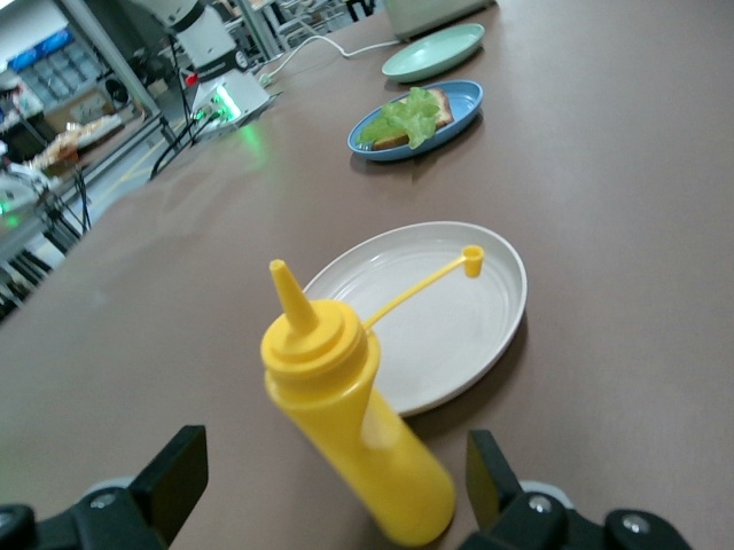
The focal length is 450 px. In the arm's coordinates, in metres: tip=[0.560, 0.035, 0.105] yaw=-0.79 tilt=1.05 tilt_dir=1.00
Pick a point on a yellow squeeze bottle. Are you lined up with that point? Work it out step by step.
Yellow squeeze bottle: at (319, 352)
Going straight down, the gripper lands at: (343, 441)
Error right in the picture ≈ 0.006 m (measured parallel to the ground, though from here the point appears left of the landing spot)
Error up in the picture ≈ 0.013 m
Picture right, in the arm's axes = (cos(yaw), sin(yaw)) = (cos(-0.79), sin(-0.79)) = (0.704, -0.710)
Picture up, in the arm's axes = (-sin(yaw), cos(yaw)) = (0.710, 0.704)
Move = error right × picture right + error up × picture up = 0.006 × (0.704, -0.710) + 0.013 × (0.710, 0.704) = (0.013, 0.005) m
Goal = tip + move = (0.560, 0.035) + (0.013, 0.005) = (0.573, 0.040) m
Distance to move = √(0.013² + 0.005²) = 0.014 m
Lined up (within 0.02 m)? 0.014 < 0.02, so yes
